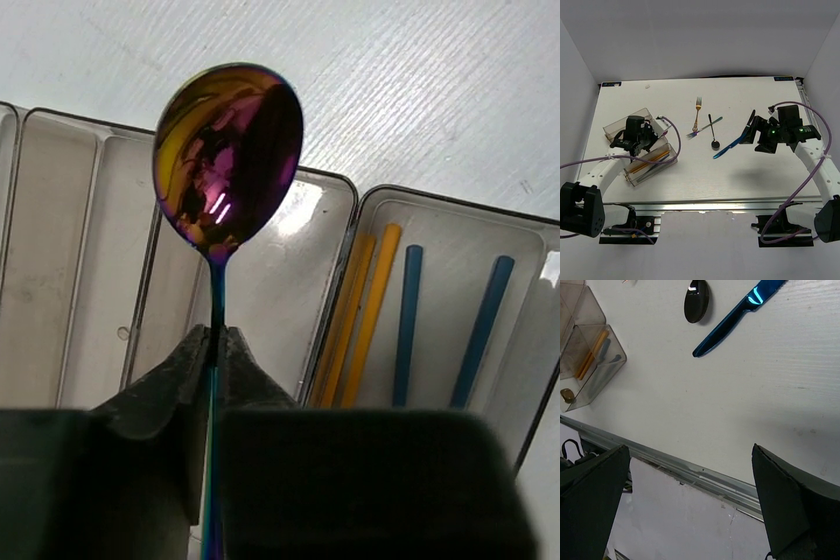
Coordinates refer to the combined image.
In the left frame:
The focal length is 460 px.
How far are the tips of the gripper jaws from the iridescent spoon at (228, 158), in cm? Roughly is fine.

Close to 6 cm.

